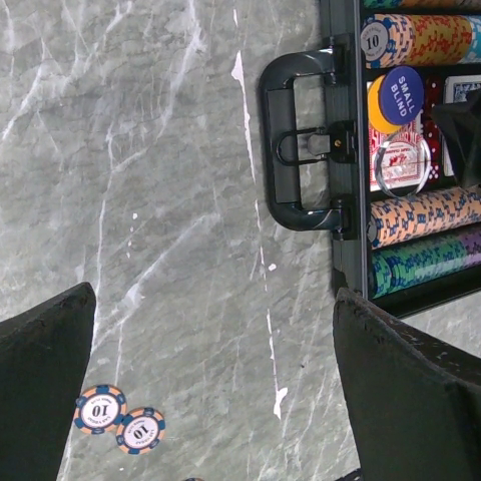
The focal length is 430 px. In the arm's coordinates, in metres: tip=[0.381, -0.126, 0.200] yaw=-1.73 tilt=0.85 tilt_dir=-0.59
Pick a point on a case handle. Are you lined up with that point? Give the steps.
Case handle: pixel (302, 64)
Where the gripper would land if lowered vertically: (115, 235)
Offset right in the image ≈ 0.132 m
Offset up in the image ≈ 0.126 m
Image right, in the arm's axes = (cos(yaw), sin(yaw)) = (cos(-1.73), sin(-1.73)) = (-0.159, -0.987)
Image up, in the arm's axes = (-sin(yaw), cos(yaw)) = (0.987, -0.159)
Move = offset right × image right + offset up × image up = 0.132 × (-0.159, -0.987) + 0.126 × (0.987, -0.159) = (0.103, -0.150) m
New position = tip + move = (0.381, -0.126) + (0.103, -0.150) = (0.484, -0.276) m
Distance to move = √(0.103² + (-0.150)²) = 0.182 m
Lined up (within 0.02 m)? 0.182 ≥ 0.02, so no
